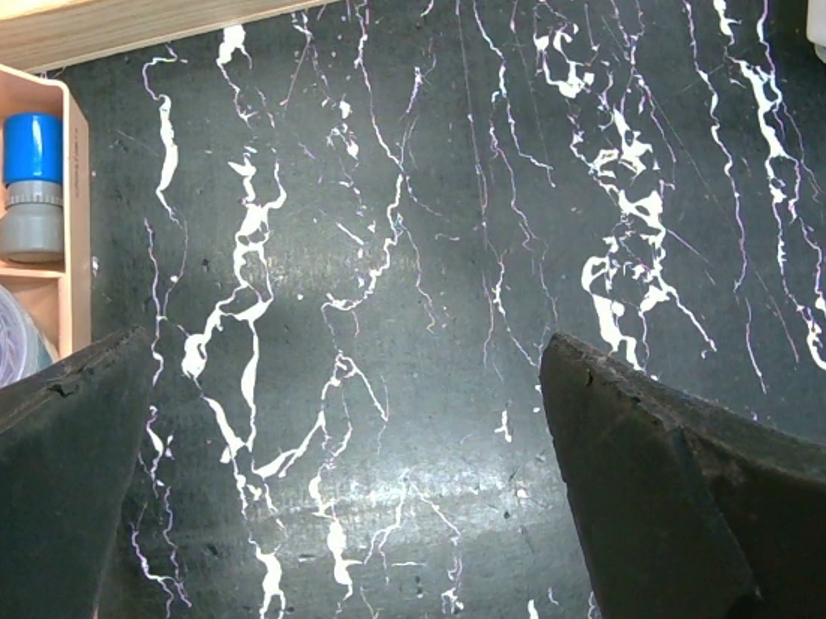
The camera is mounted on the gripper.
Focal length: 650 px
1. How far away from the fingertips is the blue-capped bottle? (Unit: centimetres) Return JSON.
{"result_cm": 18.6}
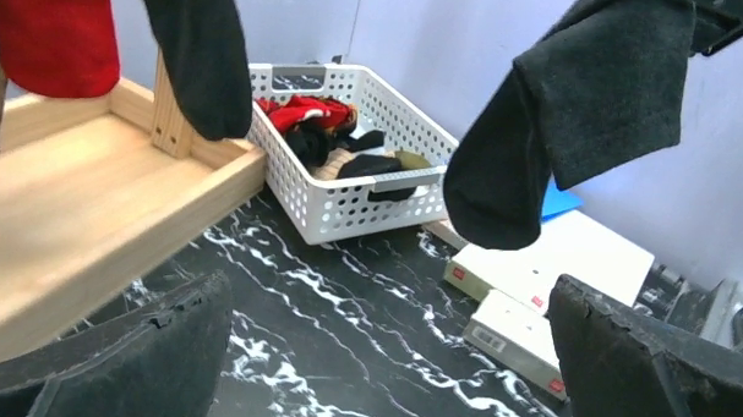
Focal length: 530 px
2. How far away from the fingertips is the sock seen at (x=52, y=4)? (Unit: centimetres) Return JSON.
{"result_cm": 36.6}
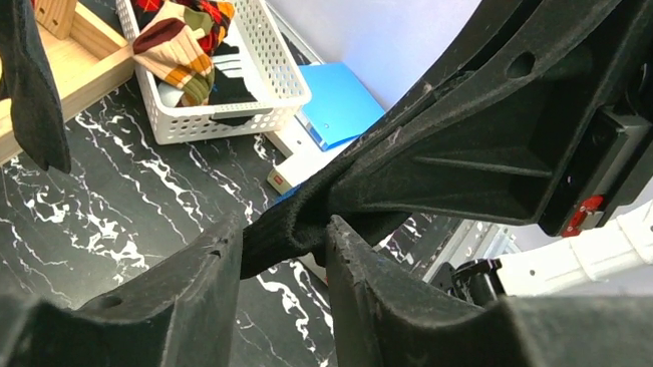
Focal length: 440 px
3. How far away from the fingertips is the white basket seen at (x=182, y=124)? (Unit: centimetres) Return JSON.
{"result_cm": 41.4}
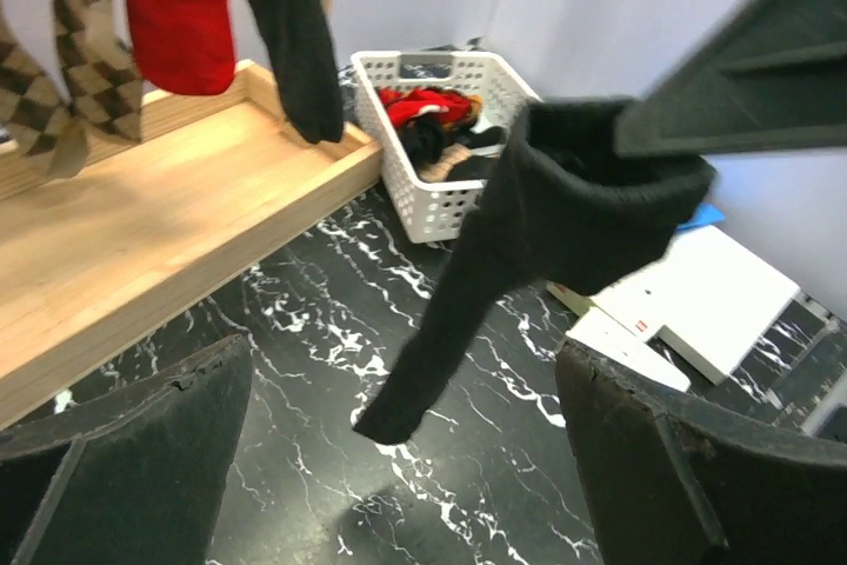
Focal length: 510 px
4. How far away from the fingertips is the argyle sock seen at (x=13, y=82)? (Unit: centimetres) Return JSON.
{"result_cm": 44.7}
